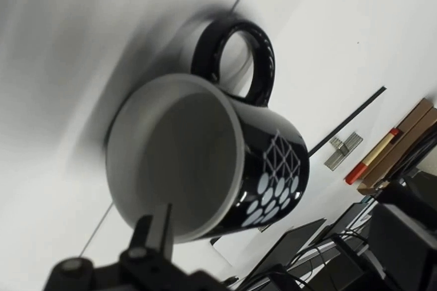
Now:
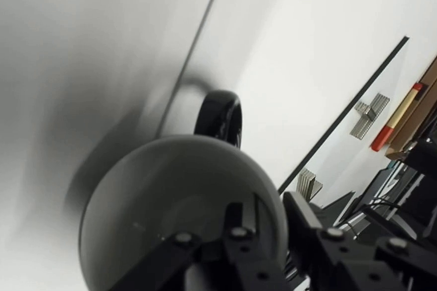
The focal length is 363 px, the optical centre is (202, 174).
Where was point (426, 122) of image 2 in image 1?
[398, 165]
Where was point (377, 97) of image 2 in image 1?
[352, 135]
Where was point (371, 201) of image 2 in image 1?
[343, 231]
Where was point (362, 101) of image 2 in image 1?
[337, 136]
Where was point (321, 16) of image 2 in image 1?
[305, 61]
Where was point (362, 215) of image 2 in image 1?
[332, 243]
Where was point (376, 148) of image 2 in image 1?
[349, 181]
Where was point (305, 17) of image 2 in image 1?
[290, 61]
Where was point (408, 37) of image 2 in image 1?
[385, 88]
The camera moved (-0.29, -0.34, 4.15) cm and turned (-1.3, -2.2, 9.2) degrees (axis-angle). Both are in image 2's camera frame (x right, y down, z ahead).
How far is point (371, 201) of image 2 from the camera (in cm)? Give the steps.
Same point in image 1: (343, 231)
Lens distortion: small
Corrected for the turn = (343, 231) rotated by (1.3, 2.2, -9.2) degrees = (366, 199)
Disparity in x = 366 − 371 = -5 px, too small to triangulate
Depth ≈ 127.6 cm
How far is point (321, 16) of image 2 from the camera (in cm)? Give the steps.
Same point in image 1: (305, 61)
Lens distortion: small
Corrected for the turn = (305, 61) rotated by (1.3, 2.2, -9.2) degrees = (301, 34)
Disparity in x = 301 − 321 = -20 px
Pixels from centre = 301 − 202 = 99 px
Depth = (focal length × move right − pixels from centre × move ahead) / disparity = (363 × (-0.29) − 99 × 4.15) / (-20) = (-105.27 − 410.85) / (-20) = -516.12 / (-20) = 25.8 cm
